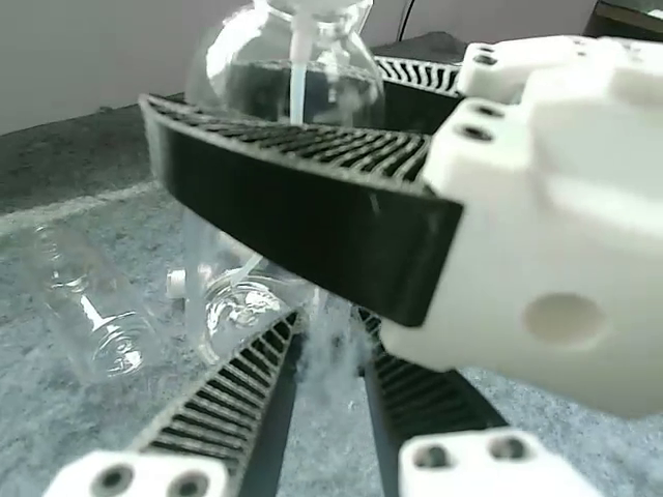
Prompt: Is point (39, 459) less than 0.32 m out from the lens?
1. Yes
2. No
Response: 1

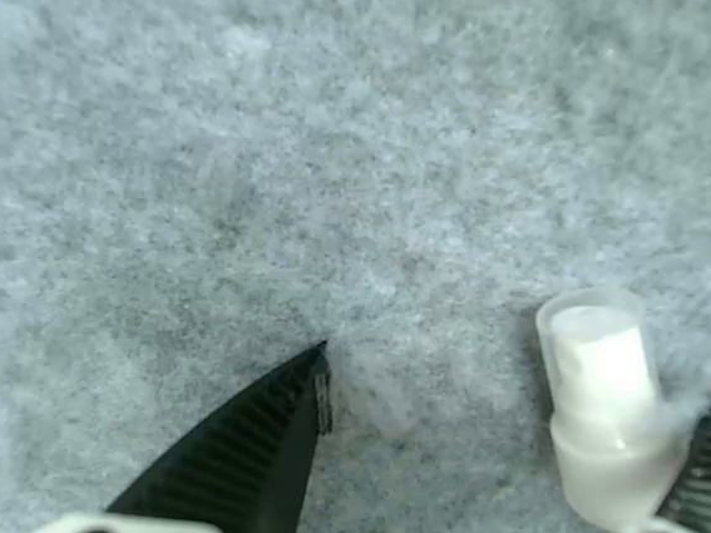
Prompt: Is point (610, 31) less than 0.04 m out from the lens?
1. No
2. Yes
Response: 1

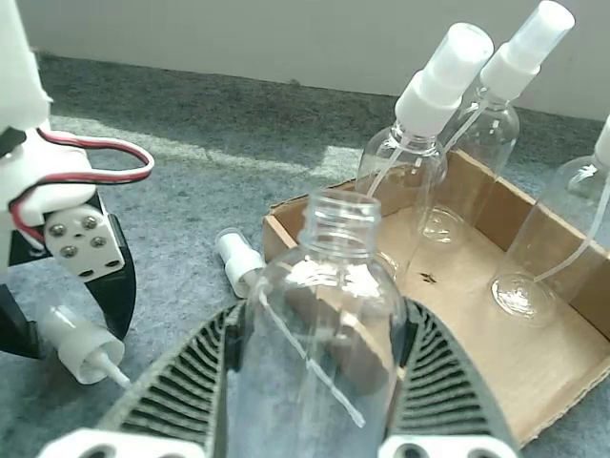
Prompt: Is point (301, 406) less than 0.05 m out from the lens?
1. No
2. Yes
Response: 1

